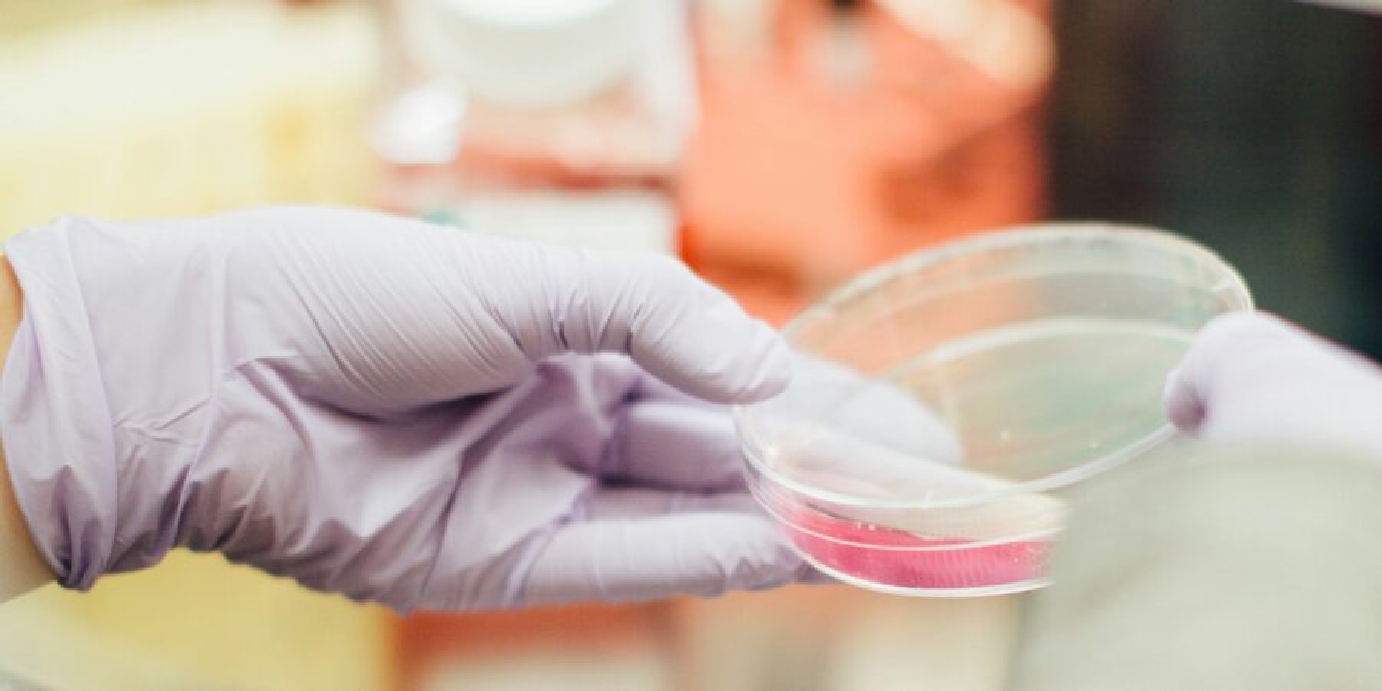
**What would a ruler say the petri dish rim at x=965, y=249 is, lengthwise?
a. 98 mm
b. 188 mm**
a

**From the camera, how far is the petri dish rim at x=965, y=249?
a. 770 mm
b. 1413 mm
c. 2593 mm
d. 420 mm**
d

